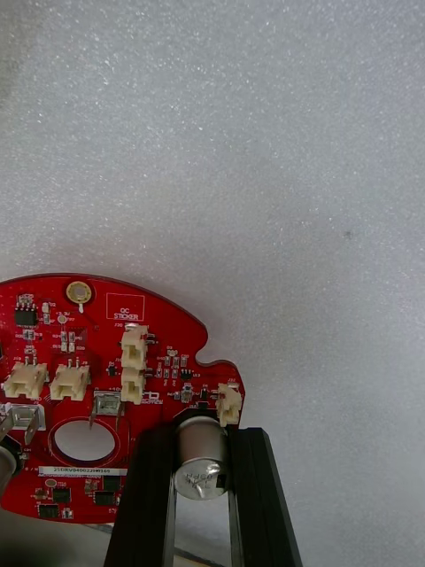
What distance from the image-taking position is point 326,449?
14.4cm

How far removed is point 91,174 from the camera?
95 millimetres

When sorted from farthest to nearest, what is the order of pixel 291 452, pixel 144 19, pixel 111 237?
pixel 291 452
pixel 111 237
pixel 144 19

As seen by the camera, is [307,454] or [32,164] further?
[307,454]

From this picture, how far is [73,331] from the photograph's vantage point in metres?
0.099

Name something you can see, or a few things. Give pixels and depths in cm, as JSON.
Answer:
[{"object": "circuit board", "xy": [96, 354], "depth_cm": 10.1}]

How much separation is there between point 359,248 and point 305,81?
51 mm

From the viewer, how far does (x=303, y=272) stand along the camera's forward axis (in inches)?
4.36

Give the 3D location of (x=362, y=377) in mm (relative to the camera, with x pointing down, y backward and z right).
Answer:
(39, -130, 59)

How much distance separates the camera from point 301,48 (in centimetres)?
8.5

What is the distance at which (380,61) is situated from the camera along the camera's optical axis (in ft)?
0.287

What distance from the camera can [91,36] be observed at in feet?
0.269

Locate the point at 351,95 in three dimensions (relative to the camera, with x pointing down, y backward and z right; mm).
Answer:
(-47, -90, 38)

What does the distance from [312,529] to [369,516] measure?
2.7 cm

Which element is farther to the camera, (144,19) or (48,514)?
(48,514)

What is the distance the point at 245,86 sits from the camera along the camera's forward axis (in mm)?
88

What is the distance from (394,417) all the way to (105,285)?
12.5 cm

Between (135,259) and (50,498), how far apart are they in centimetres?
8.8
